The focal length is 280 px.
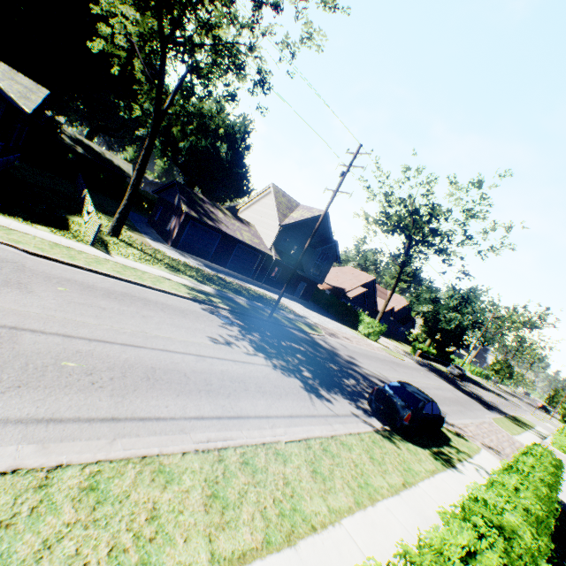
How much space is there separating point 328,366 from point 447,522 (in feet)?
35.1

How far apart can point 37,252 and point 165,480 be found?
9.76 metres

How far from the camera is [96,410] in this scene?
16.8ft

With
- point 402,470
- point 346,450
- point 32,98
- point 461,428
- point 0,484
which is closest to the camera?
point 0,484

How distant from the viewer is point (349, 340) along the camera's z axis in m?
26.0

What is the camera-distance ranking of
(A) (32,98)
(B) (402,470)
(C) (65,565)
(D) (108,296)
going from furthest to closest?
(A) (32,98)
(D) (108,296)
(B) (402,470)
(C) (65,565)

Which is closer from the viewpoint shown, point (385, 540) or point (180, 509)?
point (180, 509)

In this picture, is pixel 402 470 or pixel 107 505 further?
pixel 402 470

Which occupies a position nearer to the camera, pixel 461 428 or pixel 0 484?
pixel 0 484

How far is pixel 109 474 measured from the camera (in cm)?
406

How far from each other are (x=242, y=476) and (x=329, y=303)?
115 ft

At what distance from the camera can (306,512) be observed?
5.16m

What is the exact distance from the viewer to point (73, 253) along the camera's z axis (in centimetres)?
1167

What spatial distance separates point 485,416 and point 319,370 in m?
19.8

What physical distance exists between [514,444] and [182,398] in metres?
23.5

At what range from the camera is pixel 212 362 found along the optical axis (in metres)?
9.01

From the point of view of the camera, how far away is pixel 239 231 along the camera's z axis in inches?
1173

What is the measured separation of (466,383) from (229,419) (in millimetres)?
47035

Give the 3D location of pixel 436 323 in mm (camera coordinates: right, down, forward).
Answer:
(26127, 6852, 48188)

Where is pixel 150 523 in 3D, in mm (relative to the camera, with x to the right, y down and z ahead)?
(-1746, 3172, 3738)

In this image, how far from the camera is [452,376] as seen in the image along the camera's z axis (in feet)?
137

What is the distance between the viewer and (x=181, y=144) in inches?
2285

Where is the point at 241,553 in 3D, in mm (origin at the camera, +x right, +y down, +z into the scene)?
(-574, 3772, 3951)
